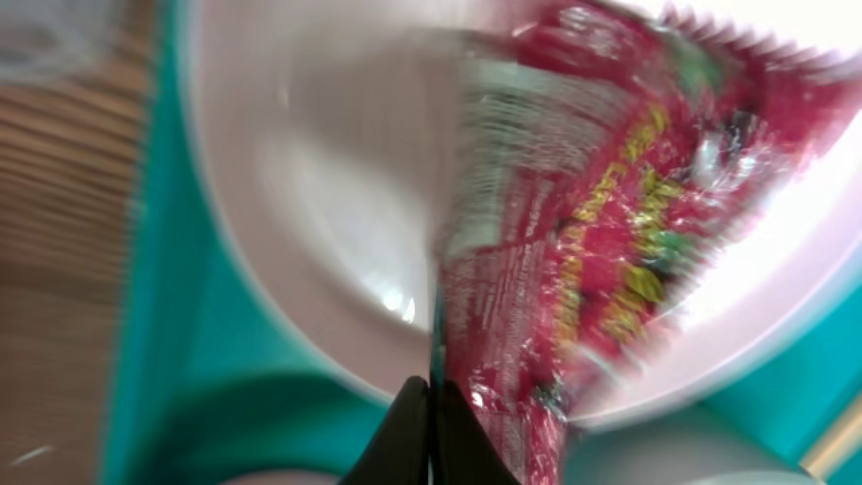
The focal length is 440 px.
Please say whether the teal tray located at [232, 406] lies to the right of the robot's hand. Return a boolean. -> False
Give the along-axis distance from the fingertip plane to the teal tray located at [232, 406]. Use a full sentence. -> Looking down the gripper's axis, the fingertips are behind the teal tray located at [232, 406] by 4.3 cm.
